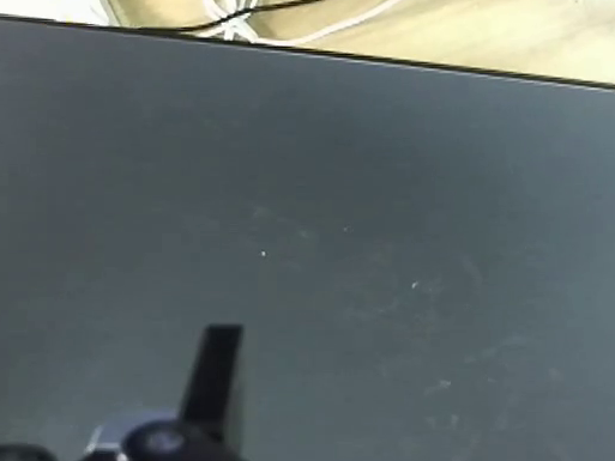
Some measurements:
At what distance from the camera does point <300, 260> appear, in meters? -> 0.57 m.
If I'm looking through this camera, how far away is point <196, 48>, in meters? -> 0.54 m.
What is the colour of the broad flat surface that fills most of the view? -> The broad flat surface is dark grey.
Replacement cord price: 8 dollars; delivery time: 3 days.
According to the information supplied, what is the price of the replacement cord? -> 8 dollars
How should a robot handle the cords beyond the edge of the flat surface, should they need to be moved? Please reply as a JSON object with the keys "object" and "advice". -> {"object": "cords", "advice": "Grip them gently and lift them slowly, without pulling hard, in case they are tangled or attached to something."}
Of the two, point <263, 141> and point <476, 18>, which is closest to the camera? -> Point <263, 141>.
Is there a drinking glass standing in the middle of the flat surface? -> No, there is no drinking glass in the middle of the surface.
